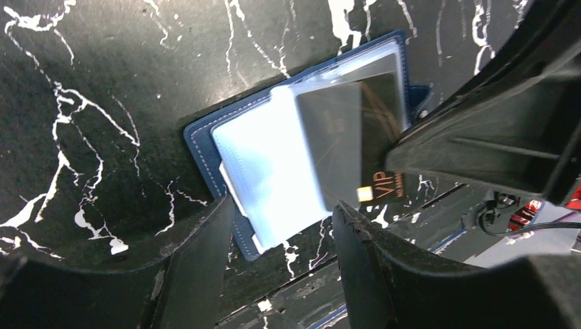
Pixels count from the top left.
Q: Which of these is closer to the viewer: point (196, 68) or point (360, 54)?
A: point (196, 68)
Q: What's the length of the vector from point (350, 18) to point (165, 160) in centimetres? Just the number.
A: 13.7
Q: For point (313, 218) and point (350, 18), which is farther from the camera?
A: point (313, 218)
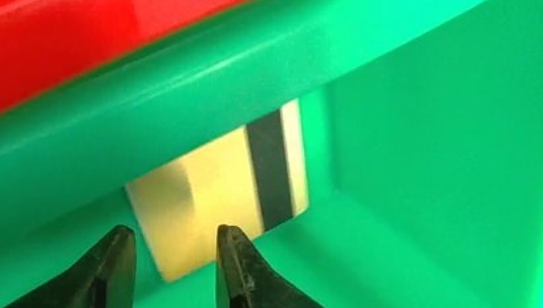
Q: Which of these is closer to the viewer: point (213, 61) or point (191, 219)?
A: point (213, 61)
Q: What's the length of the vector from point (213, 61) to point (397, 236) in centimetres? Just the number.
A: 13.0
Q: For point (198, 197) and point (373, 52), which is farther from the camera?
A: point (198, 197)
